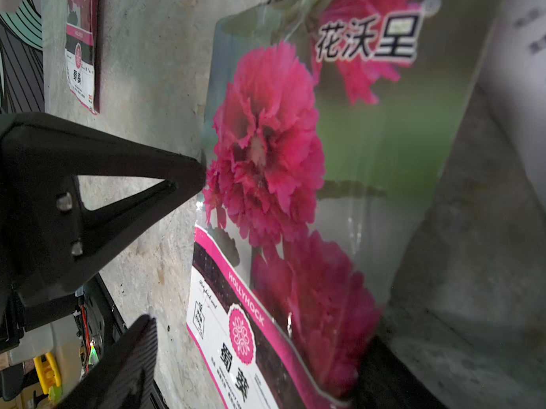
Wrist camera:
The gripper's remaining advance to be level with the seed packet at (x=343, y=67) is 1.8 centimetres.
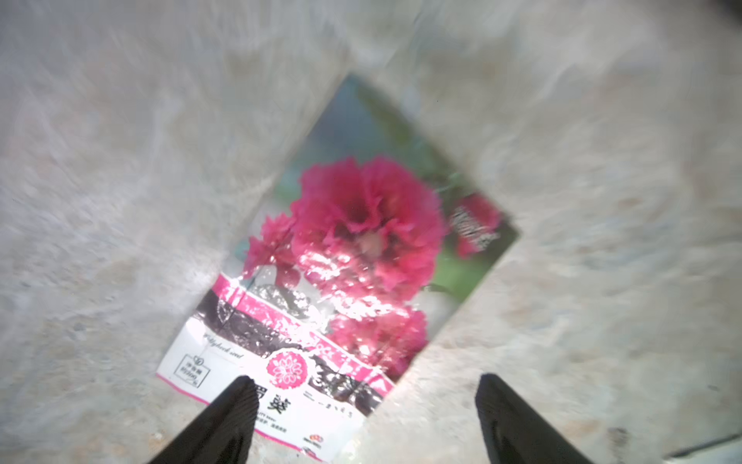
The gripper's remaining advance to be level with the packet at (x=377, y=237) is 5.3 centimetres.
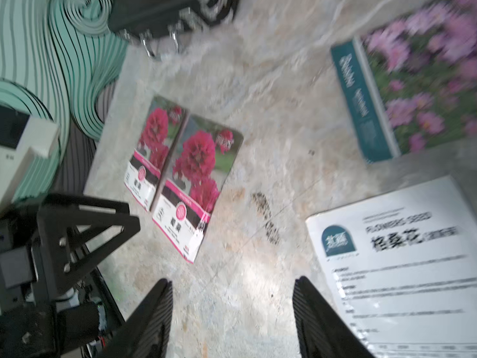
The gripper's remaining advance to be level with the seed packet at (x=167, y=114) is 29.6 centimetres.
